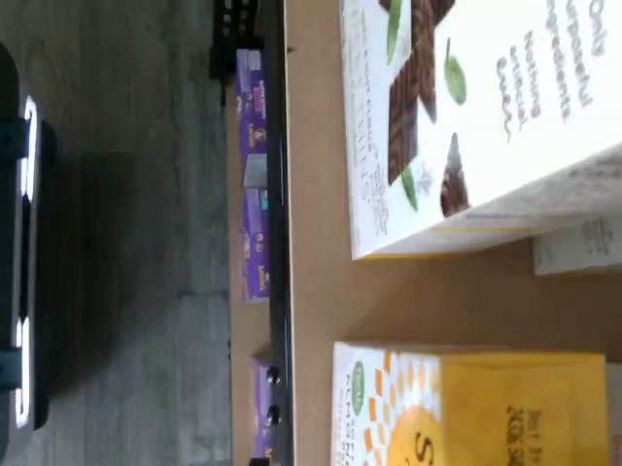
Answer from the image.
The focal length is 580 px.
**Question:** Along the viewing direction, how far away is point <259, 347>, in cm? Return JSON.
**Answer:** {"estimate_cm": 90.8}

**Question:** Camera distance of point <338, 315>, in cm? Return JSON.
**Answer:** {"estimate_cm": 27.3}

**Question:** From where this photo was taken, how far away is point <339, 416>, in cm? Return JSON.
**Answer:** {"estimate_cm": 24.6}

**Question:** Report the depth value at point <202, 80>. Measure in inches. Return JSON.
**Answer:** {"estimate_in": 40.6}

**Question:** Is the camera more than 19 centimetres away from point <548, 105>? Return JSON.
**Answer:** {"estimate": false}

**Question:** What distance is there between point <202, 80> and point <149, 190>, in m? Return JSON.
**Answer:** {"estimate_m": 0.219}

